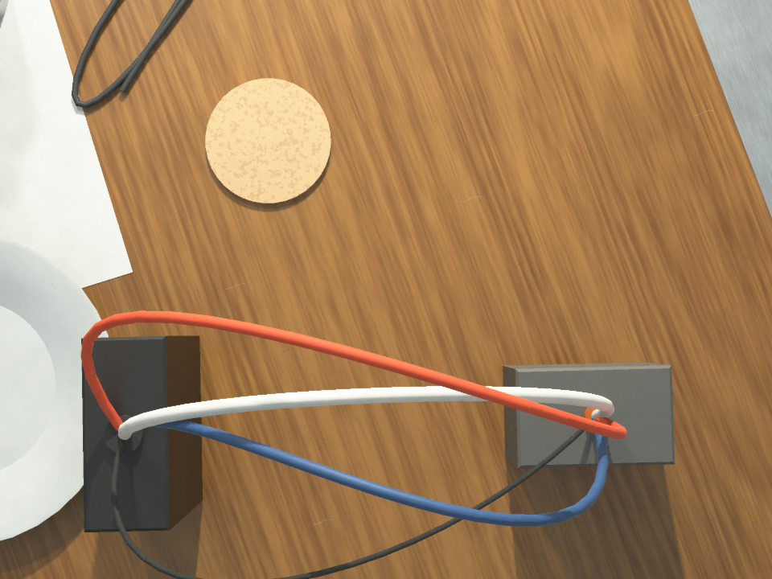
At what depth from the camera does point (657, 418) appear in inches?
31.61

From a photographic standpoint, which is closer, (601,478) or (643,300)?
(601,478)

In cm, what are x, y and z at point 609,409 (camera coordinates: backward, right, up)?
(-74.1, 13.7, -7.4)

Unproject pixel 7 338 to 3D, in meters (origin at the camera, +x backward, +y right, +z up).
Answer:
(-0.890, -0.278, -0.036)

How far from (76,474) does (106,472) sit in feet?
0.436

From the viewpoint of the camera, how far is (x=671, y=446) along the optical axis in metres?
0.802

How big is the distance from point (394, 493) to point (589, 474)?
32.9 centimetres

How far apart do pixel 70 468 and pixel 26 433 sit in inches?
1.74

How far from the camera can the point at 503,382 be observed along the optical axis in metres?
0.886

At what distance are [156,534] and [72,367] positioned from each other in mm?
137

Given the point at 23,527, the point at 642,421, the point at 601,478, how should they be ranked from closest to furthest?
the point at 601,478
the point at 642,421
the point at 23,527

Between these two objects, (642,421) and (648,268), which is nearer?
(642,421)

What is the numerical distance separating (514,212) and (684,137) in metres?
0.139

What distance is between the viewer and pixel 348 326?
2.937 feet

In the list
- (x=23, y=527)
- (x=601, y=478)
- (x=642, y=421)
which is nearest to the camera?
(x=601, y=478)

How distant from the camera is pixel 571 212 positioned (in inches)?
35.37

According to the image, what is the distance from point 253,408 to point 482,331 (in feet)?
0.955

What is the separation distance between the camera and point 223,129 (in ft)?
2.942

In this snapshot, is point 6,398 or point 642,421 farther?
point 6,398

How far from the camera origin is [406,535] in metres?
0.890

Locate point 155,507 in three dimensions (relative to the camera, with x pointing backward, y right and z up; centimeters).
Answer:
(-75.1, -14.3, -13.5)

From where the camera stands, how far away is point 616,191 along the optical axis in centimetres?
89.9

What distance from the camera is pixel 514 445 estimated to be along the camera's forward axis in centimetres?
82.4
